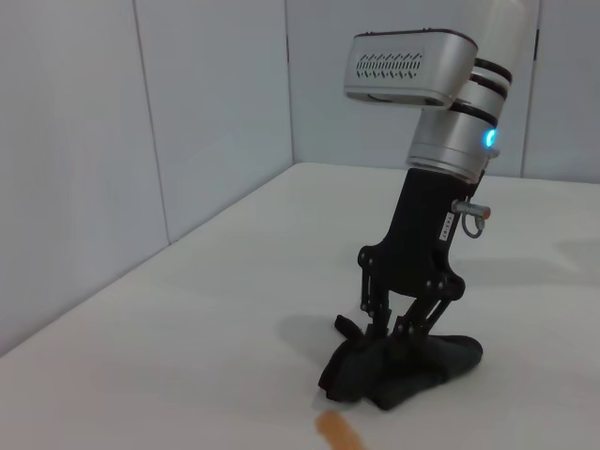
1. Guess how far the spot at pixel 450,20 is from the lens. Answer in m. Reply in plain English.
0.864 meters or so.
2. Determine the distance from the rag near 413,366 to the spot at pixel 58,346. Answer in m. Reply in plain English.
0.323 meters or so.
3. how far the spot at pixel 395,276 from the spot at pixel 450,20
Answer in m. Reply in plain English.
approx 0.567 meters
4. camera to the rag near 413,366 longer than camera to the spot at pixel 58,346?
no
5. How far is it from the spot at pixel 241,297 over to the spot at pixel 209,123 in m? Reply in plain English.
Just about 0.291 meters.
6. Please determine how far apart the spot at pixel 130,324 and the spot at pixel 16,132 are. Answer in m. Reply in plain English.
About 0.206 meters apart.
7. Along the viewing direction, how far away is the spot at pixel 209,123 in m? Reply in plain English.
I'd say 0.788 meters.
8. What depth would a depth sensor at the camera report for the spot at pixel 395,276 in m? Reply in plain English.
The camera is 0.440 meters from the spot at pixel 395,276.
